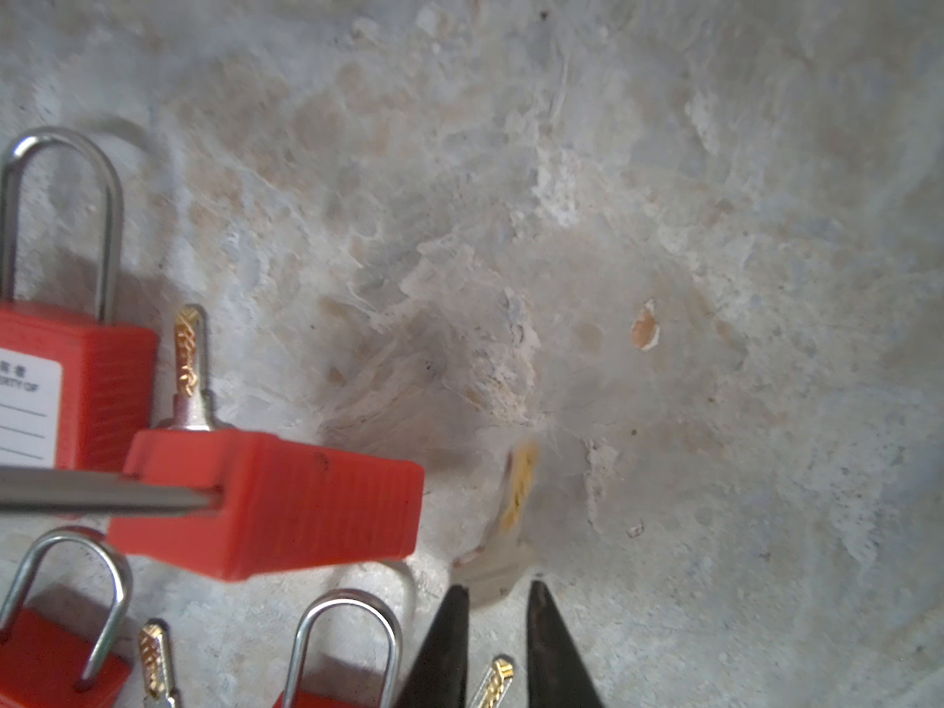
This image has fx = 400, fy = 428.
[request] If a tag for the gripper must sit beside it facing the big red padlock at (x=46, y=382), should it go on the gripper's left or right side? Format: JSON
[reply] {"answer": "left"}
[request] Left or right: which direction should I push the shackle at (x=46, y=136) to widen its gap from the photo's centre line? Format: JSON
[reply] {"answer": "left"}
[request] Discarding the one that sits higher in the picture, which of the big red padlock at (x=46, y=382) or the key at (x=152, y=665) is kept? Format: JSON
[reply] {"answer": "the key"}
